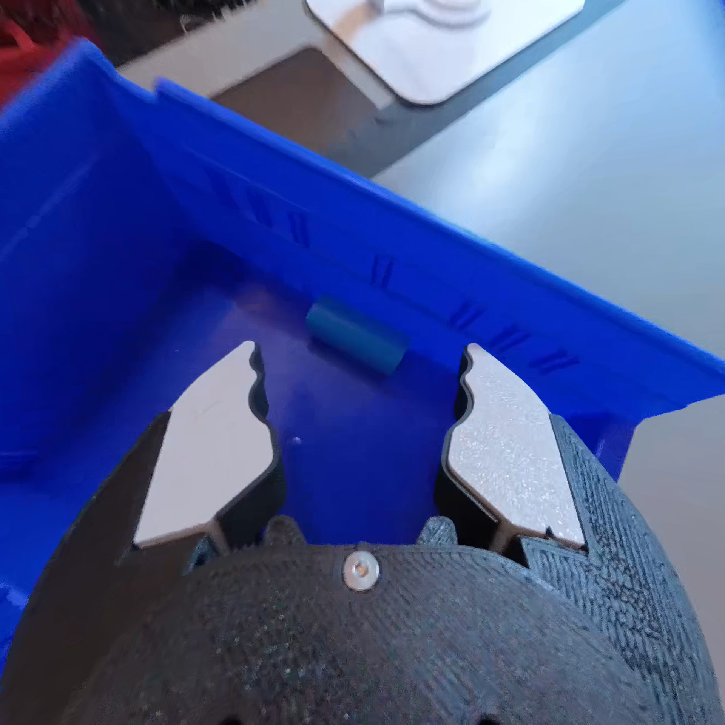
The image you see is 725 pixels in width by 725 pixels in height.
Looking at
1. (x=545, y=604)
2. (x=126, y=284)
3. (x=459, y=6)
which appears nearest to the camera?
(x=545, y=604)

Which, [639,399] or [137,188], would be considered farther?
[137,188]

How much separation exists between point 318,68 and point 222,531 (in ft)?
1.118

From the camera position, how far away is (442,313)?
0.156 m

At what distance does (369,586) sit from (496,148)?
0.308 metres

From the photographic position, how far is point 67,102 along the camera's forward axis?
0.123m

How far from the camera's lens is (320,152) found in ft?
0.780

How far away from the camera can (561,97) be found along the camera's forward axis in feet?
0.856

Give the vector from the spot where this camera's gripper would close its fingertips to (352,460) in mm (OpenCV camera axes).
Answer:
(-6, 70, 45)

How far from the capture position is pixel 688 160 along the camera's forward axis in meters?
0.252

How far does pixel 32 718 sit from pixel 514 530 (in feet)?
0.249

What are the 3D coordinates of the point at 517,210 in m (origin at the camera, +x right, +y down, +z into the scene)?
(0.119, -0.117, 0.235)

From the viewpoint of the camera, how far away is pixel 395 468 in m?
0.190

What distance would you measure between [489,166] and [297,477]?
0.273 metres

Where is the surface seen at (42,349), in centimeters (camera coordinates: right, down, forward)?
(-16.6, -0.7, 15.7)

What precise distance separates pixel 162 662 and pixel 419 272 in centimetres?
13.6

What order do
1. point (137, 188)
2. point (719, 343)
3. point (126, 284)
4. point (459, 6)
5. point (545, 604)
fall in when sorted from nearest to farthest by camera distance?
point (545, 604)
point (137, 188)
point (126, 284)
point (719, 343)
point (459, 6)

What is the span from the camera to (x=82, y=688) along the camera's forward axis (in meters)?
0.038

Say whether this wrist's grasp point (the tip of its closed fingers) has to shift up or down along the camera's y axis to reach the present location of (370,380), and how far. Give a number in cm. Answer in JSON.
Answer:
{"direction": "down", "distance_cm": 2.1}

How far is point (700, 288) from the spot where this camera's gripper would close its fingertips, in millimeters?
271

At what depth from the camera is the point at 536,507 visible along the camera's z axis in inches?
2.50

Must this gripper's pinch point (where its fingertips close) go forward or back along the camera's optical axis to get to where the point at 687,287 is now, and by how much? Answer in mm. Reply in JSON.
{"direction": "forward", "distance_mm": 83}

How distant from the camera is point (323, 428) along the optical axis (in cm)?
19.2

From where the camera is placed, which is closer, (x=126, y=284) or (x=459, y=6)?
(x=126, y=284)

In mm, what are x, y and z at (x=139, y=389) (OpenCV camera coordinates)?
(-140, 17, 191)

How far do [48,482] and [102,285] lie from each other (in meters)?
0.119

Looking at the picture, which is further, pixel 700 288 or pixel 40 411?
pixel 700 288
